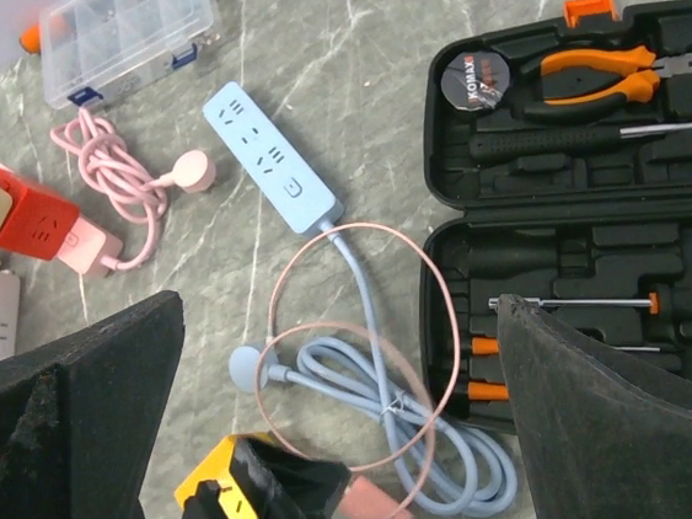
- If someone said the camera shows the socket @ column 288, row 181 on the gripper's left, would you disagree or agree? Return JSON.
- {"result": "agree"}
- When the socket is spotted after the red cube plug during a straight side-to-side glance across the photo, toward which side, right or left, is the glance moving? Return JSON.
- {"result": "right"}
